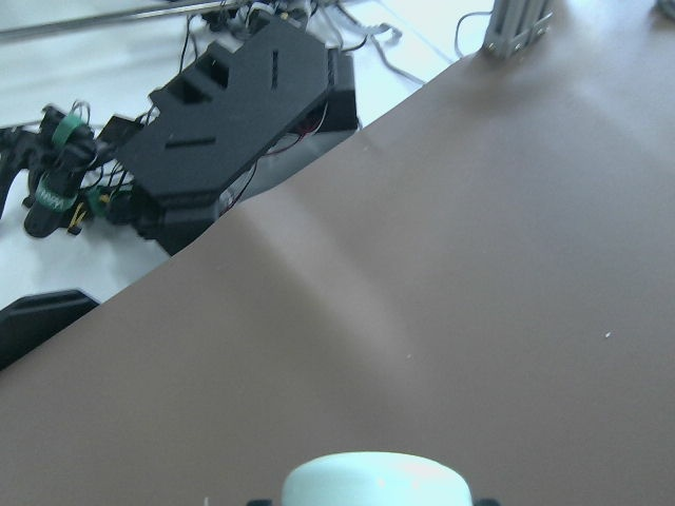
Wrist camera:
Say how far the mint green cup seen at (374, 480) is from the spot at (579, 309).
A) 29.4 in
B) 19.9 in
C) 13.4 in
C
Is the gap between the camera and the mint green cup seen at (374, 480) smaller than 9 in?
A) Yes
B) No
A
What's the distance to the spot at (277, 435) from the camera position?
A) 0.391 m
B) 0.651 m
A
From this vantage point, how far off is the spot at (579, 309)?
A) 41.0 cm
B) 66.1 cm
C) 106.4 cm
A
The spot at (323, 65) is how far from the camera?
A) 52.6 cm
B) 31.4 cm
A
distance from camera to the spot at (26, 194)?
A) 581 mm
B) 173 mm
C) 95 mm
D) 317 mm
A
